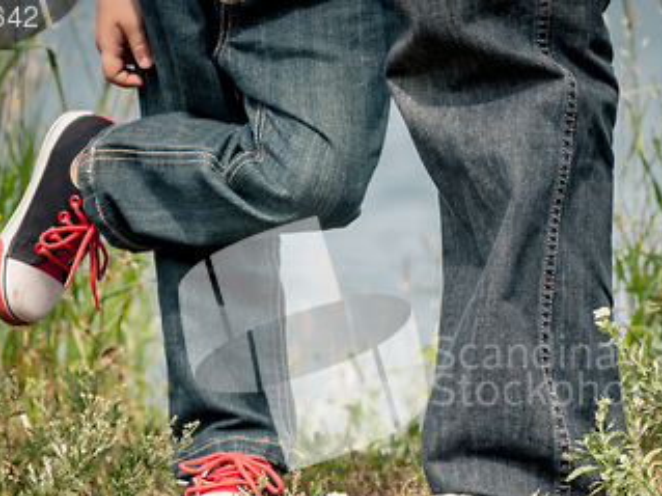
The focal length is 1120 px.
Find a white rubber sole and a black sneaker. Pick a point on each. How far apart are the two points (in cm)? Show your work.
White rubber sole: at (11, 227), depth ≈ 92.3 cm
Black sneaker: at (46, 231), depth ≈ 91.4 cm
Offset in the image plane ≈ 3.2 cm
Depth offset = 92.3 - 91.4 = 0.9 cm
Straight-line distance = sqrt(offset in the image plane^2 + depth offset^2) = sqrt(3.2^2 + 0.9^2) = 3.3 cm
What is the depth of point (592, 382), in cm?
77.1
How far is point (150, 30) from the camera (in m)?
0.889
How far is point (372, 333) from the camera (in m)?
1.092
